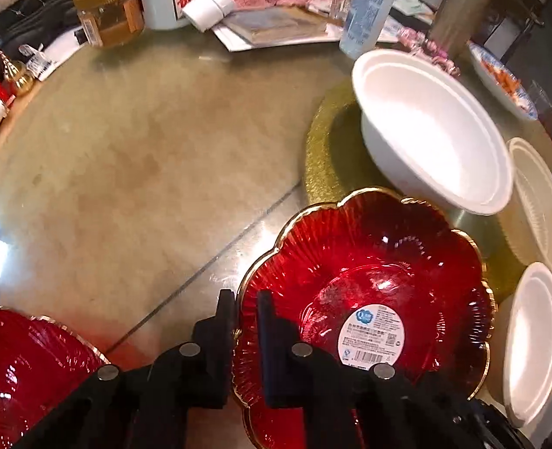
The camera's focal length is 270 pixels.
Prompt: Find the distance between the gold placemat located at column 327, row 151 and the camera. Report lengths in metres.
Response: about 0.201 metres

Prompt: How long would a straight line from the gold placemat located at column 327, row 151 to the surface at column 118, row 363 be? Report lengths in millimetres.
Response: about 222 millimetres

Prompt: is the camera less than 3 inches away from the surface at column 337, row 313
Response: no

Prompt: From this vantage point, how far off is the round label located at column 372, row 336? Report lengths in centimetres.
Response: about 13.9 centimetres

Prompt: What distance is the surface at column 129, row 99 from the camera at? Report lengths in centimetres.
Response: about 22.2 centimetres

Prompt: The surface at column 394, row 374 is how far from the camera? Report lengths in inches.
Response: about 2.6 inches

